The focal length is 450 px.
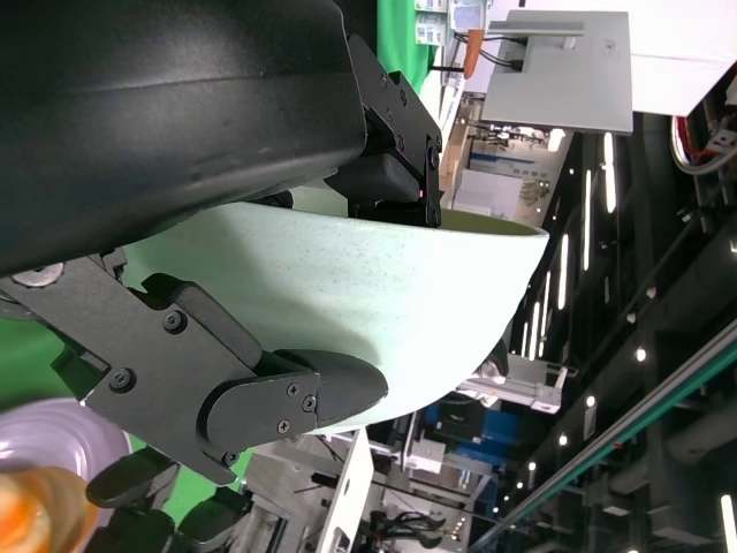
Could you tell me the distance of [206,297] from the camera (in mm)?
87

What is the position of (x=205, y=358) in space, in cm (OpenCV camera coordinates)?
(-3.3, 1.6, 8.6)

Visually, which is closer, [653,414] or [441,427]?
[441,427]

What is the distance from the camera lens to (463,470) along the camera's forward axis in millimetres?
6823

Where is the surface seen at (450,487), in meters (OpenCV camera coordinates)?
(1.123, 3.113, 6.641)

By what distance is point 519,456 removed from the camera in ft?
23.155

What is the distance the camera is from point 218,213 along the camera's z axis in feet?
0.346

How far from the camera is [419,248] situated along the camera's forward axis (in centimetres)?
10.7

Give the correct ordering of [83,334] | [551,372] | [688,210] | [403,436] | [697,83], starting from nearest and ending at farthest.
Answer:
[83,334] < [697,83] < [403,436] < [688,210] < [551,372]

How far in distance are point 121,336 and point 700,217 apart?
573.1 centimetres

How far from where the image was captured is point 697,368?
393.2cm

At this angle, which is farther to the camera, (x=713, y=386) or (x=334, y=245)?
(x=713, y=386)

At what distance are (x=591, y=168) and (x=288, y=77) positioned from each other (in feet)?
23.519

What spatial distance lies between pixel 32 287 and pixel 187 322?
2.5 cm

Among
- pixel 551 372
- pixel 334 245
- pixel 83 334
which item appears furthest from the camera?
pixel 551 372

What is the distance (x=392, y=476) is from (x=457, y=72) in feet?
18.297

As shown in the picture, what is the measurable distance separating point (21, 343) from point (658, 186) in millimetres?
6323

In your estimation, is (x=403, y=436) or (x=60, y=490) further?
(x=403, y=436)

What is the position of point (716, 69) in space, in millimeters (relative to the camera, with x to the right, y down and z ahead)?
(1419, -863, 1844)

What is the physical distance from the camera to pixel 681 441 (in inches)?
175.47

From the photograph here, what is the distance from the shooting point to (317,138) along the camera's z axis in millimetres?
79

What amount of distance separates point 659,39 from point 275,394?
2.262 meters

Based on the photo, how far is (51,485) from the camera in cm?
28.3
